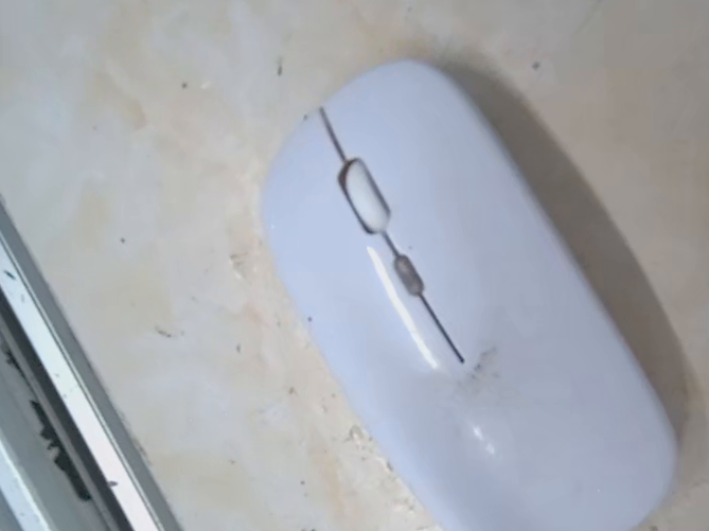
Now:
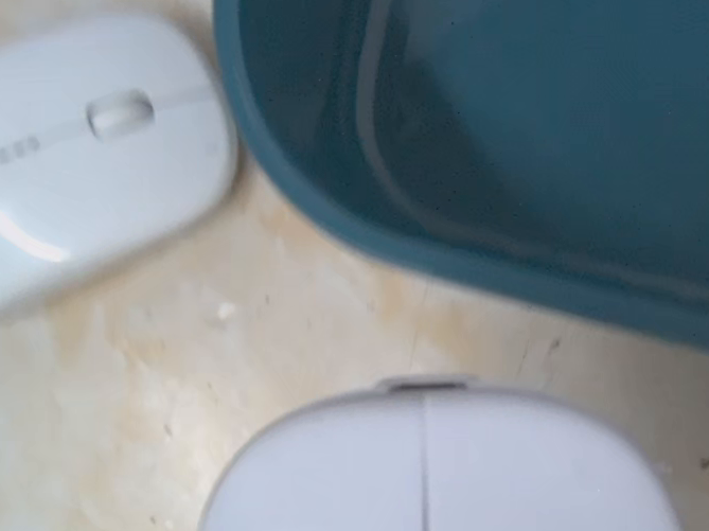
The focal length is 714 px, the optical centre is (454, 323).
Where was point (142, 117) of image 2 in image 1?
out of view
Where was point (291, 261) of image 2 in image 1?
out of view
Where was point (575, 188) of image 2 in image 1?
out of view
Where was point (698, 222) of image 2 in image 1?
out of view
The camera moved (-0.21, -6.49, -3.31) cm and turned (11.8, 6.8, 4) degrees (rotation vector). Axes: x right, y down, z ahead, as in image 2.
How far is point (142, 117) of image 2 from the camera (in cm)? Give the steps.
Match in image 1: out of view, so can't triangulate
Estimated depth ≈ 18.0 cm
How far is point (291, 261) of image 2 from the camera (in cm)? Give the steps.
Match in image 1: out of view, so can't triangulate
Estimated depth ≈ 19.8 cm
